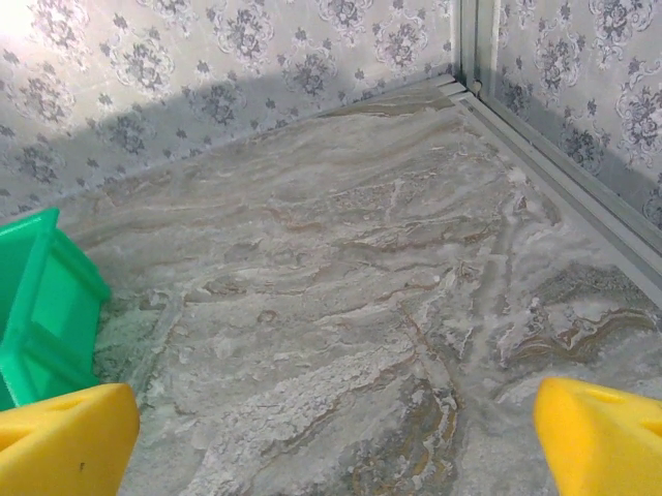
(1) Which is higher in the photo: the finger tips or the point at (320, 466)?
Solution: the finger tips
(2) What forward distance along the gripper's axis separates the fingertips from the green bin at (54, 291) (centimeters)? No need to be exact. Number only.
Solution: 17
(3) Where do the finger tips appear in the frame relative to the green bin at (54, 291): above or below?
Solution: below
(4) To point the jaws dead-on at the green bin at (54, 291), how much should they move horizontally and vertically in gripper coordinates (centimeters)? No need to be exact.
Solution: left: 19, down: 7
